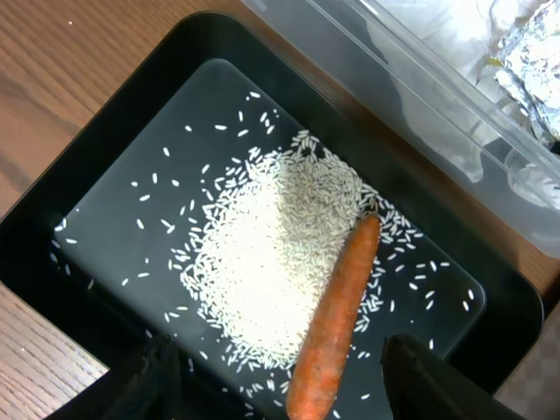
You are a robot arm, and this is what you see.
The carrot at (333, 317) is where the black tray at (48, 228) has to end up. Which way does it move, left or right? right
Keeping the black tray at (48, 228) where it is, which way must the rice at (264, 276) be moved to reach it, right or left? left
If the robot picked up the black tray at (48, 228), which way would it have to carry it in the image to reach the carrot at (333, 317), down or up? down
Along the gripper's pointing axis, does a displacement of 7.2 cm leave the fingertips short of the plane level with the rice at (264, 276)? yes
